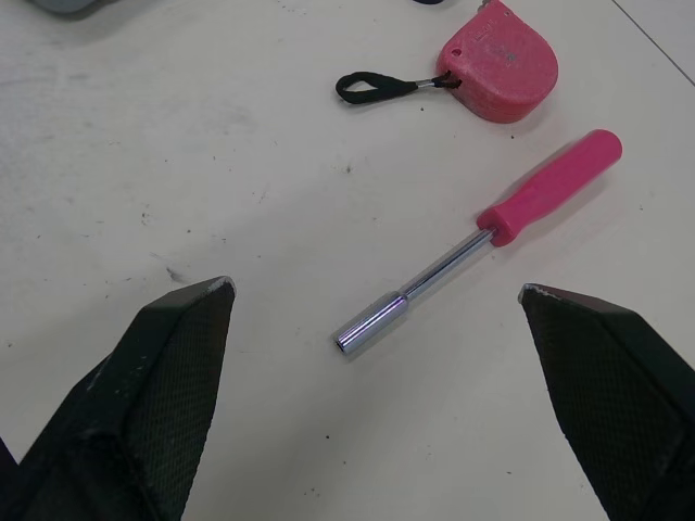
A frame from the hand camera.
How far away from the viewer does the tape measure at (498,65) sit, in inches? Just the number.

8.6

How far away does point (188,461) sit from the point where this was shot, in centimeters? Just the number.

7.3

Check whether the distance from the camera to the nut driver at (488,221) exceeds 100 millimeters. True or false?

True

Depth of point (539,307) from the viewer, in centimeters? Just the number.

9.5

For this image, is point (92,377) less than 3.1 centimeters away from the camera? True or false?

False

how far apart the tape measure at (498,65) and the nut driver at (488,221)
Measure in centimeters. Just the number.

8.7

